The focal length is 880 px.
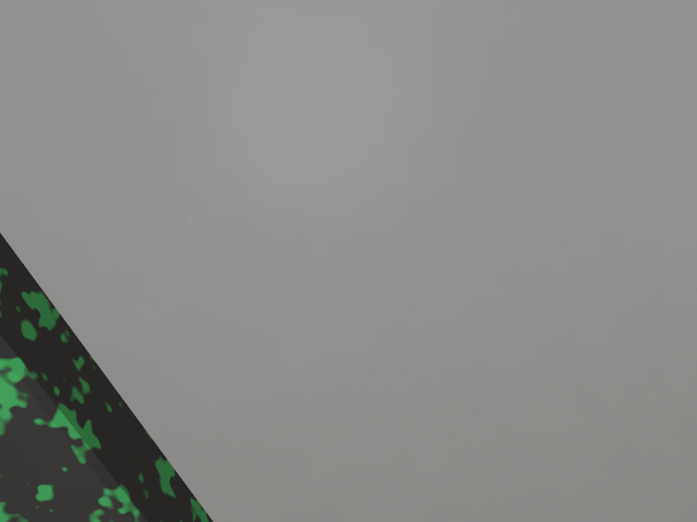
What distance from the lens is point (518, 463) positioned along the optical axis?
3.433ft

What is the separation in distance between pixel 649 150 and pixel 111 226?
1.779 ft

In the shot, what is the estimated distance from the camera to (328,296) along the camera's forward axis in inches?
36.79

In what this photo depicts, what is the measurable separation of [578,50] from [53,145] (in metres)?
0.506

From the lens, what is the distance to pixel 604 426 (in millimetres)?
1020

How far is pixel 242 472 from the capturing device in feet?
3.446

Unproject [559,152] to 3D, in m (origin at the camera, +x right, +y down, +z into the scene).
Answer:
(0.207, -0.106, 0.857)

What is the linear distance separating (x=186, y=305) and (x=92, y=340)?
0.379 ft

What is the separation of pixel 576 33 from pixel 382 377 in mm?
424

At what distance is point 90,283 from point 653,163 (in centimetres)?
58.8

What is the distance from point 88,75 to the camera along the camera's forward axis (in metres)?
0.820

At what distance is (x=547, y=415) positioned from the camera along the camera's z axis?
1012 mm

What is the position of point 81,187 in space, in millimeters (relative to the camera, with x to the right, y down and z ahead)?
(-264, -73, 874)

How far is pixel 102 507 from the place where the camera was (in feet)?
0.751

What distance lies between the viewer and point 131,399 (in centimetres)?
99.8

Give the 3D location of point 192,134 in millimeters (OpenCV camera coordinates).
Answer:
(-150, -122, 848)

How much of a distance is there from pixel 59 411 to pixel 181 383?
0.787m

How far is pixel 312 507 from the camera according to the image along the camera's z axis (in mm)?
1078
